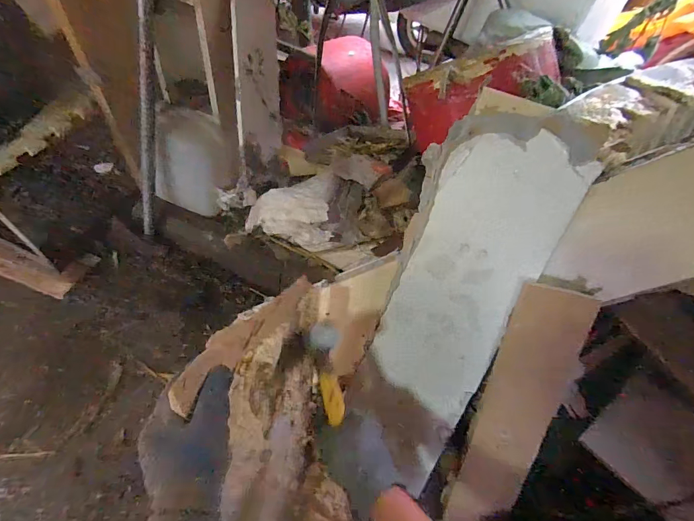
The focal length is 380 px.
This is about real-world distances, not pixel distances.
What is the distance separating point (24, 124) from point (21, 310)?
45.3cm

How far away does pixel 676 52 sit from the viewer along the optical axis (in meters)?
1.127

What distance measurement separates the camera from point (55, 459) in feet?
2.362

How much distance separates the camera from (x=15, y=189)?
1023 millimetres

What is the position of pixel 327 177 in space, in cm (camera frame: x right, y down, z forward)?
(-4.5, -18.2, 82.5)

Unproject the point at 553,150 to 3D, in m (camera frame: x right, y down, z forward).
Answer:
(0.286, -0.154, 0.542)

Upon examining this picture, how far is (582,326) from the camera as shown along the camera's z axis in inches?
23.13

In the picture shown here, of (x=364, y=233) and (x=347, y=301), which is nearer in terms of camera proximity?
(x=347, y=301)

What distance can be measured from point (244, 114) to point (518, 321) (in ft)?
2.262

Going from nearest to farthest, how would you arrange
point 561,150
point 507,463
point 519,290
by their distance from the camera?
1. point 561,150
2. point 519,290
3. point 507,463

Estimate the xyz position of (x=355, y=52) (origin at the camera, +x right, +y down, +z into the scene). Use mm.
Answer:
(23, -646, 1162)

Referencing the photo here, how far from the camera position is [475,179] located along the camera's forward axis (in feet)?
1.867

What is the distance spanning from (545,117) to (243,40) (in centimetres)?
64.4

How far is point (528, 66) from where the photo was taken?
0.706 metres

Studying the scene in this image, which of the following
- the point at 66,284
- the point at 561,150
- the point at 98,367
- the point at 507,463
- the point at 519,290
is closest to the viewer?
the point at 561,150

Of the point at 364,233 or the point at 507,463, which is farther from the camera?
the point at 364,233

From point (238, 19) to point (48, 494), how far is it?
102.2 cm

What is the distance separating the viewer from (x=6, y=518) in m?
0.646

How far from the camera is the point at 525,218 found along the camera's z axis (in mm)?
571

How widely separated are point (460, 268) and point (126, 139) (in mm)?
852

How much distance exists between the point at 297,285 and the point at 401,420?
0.357 meters

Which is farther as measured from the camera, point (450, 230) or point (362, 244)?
point (362, 244)

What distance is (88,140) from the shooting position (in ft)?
3.839
